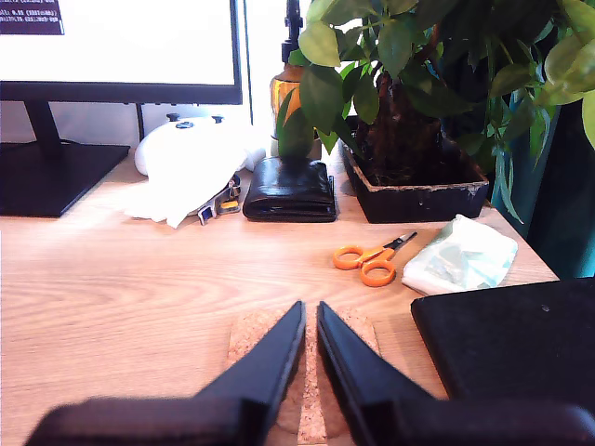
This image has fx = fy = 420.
<question>Would you say the point at (46, 74) lies more than 80 centimeters from where the camera is? Format: JSON</question>
<answer>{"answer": false}</answer>
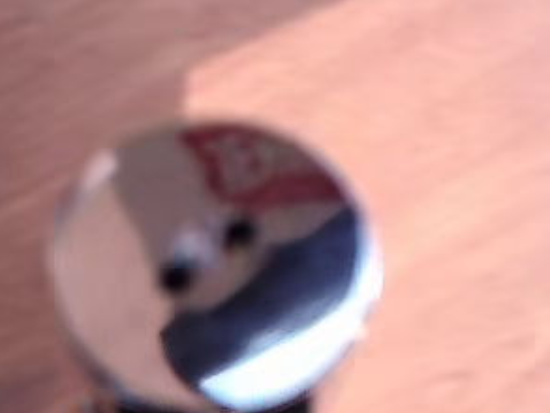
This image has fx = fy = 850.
<question>Would you say the metallic laser pointer at pixel (211, 267) lies more than 4 centimeters from where the camera is? Format: JSON</question>
<answer>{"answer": true}</answer>
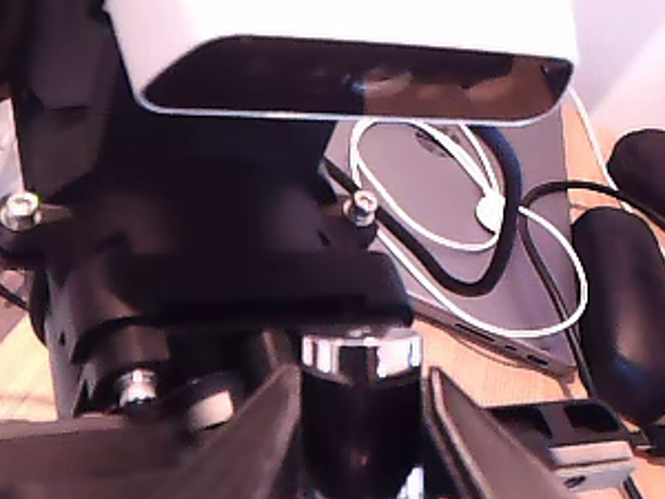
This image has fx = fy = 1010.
<question>Would you say the silver barrel at pixel (362, 415) lies more than 8 centimeters from where the camera is? Format: JSON</question>
<answer>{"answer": true}</answer>
